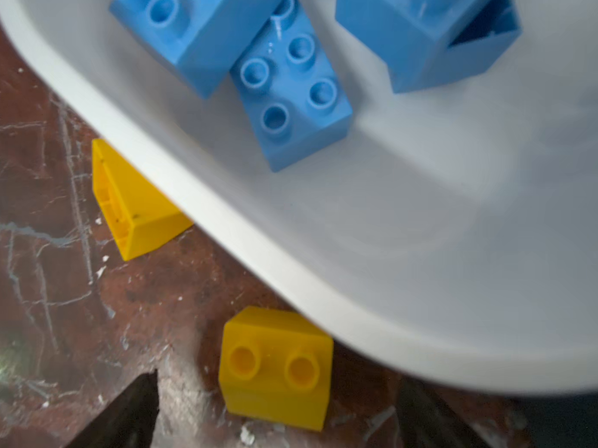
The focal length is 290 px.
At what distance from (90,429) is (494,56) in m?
0.149

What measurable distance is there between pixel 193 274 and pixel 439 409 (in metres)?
0.090

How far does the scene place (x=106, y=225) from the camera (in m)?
0.118

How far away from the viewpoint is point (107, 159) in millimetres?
89

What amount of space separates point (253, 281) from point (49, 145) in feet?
0.365

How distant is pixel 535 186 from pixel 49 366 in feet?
0.625

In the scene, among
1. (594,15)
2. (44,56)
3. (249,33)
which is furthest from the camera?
(594,15)

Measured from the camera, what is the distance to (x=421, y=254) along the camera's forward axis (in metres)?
0.103

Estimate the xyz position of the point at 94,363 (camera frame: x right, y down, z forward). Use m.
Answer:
(-0.085, 0.054, 0.113)

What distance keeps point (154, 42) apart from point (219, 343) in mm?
96

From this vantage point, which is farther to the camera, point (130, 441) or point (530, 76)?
point (530, 76)

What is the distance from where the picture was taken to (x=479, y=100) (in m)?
0.109

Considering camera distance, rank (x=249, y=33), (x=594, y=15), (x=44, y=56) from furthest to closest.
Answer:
(x=594, y=15)
(x=249, y=33)
(x=44, y=56)

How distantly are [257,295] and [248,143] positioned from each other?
0.055m

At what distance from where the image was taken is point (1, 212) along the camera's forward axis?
12.1cm

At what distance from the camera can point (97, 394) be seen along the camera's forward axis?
0.112 m

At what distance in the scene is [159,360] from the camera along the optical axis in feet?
0.366

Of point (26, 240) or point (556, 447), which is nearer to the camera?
point (556, 447)

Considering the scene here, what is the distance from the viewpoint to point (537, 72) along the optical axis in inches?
4.26

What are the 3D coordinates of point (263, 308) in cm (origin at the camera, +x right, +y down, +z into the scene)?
(-1.4, 3.0, 11.1)

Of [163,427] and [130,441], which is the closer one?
[130,441]

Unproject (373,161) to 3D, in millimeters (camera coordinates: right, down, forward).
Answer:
(27, -21, 109)

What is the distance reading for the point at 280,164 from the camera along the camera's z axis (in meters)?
0.105
